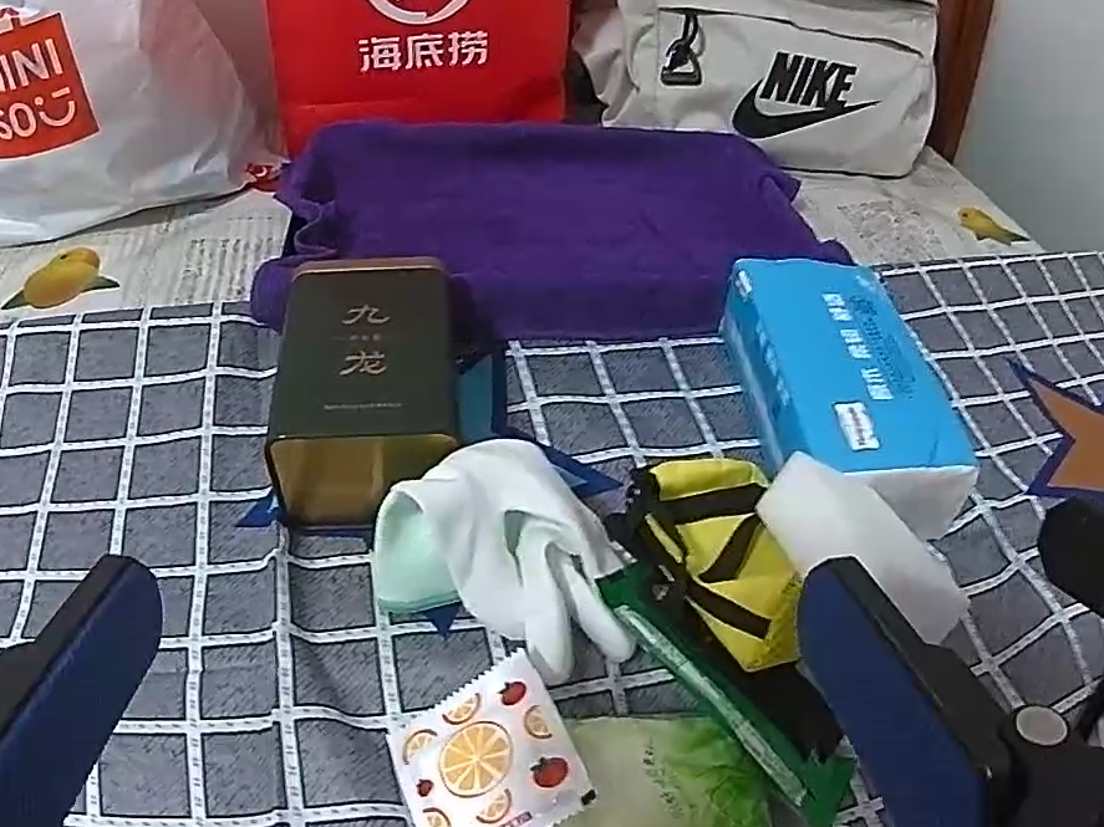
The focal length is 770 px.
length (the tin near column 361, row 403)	13.1 cm
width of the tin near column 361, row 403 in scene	7.7 cm
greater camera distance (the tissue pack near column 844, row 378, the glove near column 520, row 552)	the tissue pack
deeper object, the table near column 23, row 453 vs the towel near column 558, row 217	the towel
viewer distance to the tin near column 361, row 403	30.4 cm
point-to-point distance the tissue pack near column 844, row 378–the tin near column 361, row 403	21.5 cm
